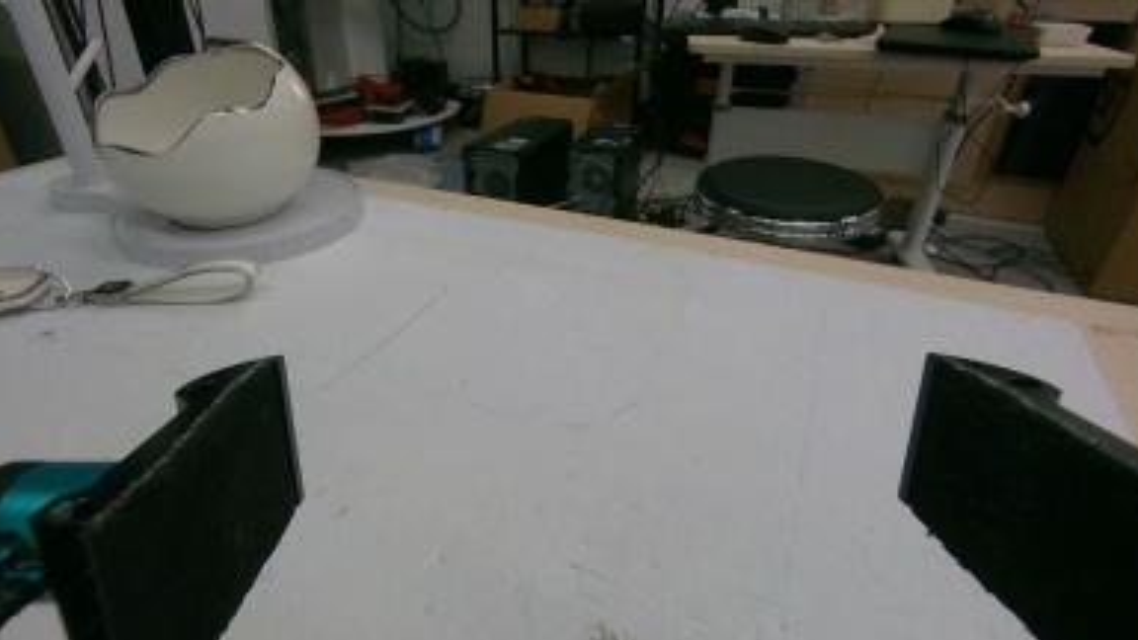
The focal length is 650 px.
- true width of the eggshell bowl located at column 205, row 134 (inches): 4.9
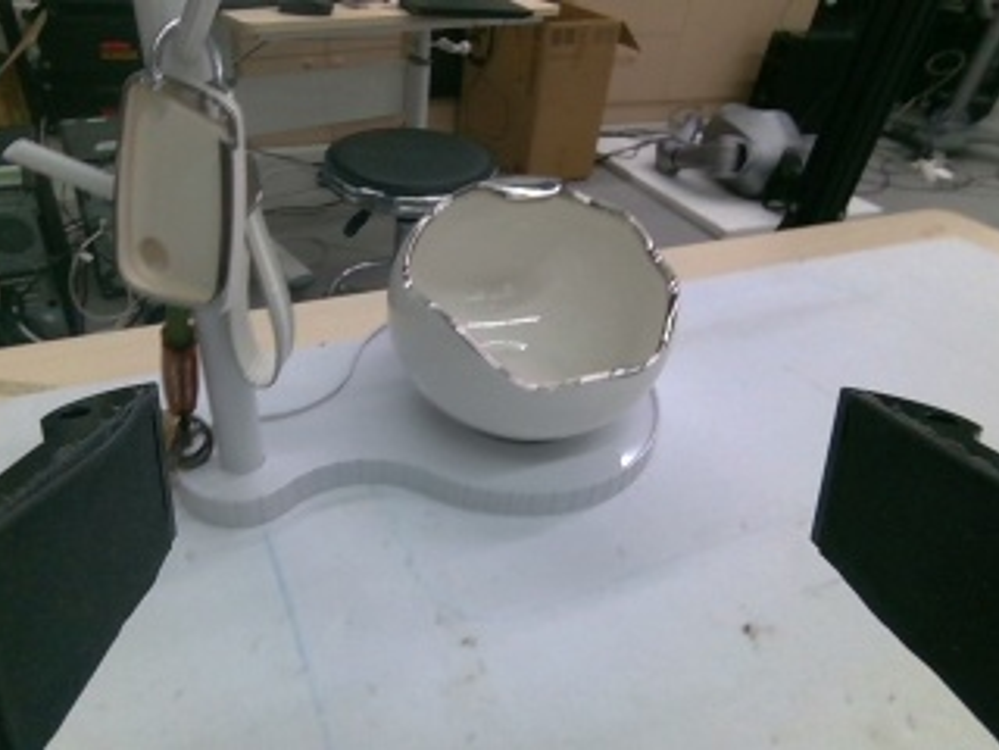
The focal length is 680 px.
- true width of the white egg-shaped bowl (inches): 4.9
